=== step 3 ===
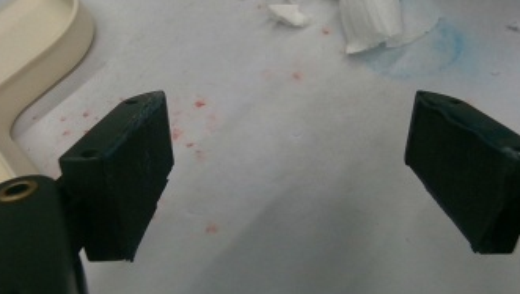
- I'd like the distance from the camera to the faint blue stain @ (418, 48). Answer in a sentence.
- The depth is 5.8 inches.
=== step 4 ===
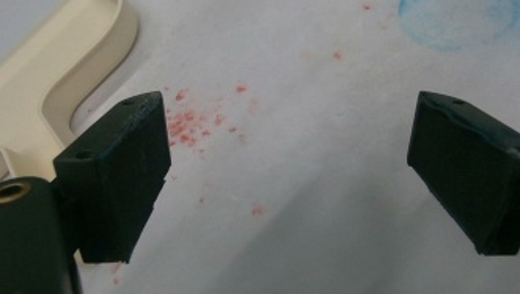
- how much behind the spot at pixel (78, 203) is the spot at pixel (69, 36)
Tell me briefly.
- Roughly 5.9 inches farther from the camera.
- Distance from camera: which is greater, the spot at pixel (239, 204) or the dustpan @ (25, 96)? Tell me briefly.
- The dustpan @ (25, 96), I'd say.
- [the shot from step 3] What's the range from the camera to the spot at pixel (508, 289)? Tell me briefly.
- Around 3.9 inches.
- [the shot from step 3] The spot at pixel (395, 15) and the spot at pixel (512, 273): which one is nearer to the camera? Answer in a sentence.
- The closer one is the spot at pixel (512, 273).
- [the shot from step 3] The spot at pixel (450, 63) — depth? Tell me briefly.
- Close to 5.5 inches.
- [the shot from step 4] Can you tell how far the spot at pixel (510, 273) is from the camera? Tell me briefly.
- Roughly 3.8 inches from the viewpoint.
